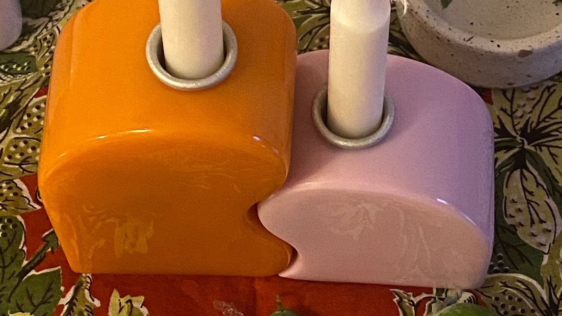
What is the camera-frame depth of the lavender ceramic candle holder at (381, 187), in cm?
61.3
